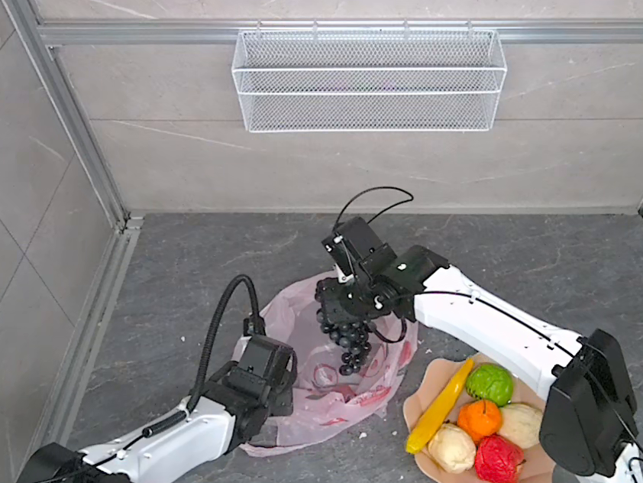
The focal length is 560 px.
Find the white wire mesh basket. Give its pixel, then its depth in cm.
(315, 66), 93.8 cm
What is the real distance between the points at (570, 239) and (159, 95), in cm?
88.2
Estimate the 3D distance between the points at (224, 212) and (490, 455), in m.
0.759
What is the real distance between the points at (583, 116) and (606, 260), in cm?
30.0
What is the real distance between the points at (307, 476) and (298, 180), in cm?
61.3
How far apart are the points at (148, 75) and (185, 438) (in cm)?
72.5
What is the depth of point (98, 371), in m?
0.988
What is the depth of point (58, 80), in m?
0.990
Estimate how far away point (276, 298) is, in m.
0.942
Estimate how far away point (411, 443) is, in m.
0.804
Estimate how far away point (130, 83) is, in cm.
102.6
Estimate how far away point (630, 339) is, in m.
1.030
